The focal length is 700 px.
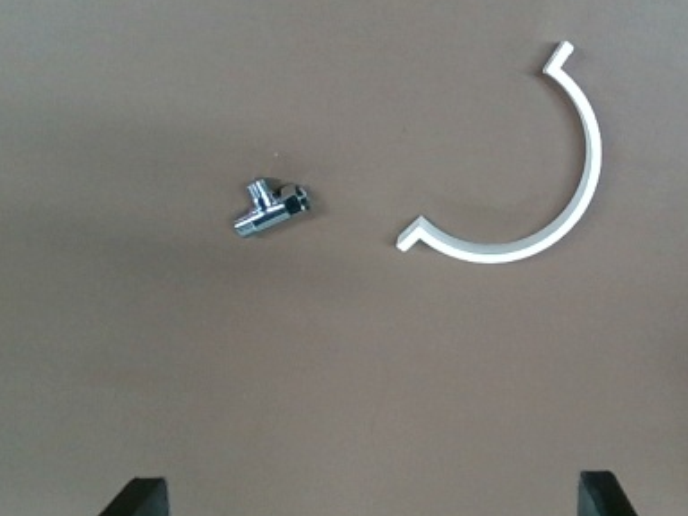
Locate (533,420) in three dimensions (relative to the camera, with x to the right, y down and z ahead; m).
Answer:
(0.159, 0.135, 0.573)

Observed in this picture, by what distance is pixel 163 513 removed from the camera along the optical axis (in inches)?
6.22

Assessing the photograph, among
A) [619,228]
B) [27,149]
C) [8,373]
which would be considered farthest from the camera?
[8,373]

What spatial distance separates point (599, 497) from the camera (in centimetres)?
13.3

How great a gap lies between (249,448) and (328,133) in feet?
0.923

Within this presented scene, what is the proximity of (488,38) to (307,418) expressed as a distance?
1.124 feet

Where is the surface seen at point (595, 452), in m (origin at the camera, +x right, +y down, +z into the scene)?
(0.213, 0.164, 0.574)

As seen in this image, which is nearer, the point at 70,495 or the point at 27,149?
the point at 27,149

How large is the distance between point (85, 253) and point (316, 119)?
0.723 ft

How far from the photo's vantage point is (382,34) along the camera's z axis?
19.83 inches

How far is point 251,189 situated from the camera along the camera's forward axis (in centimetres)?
54.1

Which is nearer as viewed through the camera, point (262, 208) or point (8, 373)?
point (262, 208)

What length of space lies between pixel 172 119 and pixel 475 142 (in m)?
0.232

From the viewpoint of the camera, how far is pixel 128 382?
614mm

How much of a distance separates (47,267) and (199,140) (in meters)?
0.170

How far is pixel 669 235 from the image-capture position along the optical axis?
0.514m

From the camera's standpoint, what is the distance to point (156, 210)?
22.32 inches

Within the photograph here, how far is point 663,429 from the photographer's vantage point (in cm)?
55.9

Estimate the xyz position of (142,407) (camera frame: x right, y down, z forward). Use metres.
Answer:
(-0.169, 0.127, 0.619)

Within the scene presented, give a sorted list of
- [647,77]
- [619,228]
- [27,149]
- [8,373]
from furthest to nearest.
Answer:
[8,373] → [27,149] → [619,228] → [647,77]

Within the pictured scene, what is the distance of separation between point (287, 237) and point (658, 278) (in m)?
0.295

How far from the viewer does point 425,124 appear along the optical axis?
0.517m

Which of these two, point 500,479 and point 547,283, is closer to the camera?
point 547,283
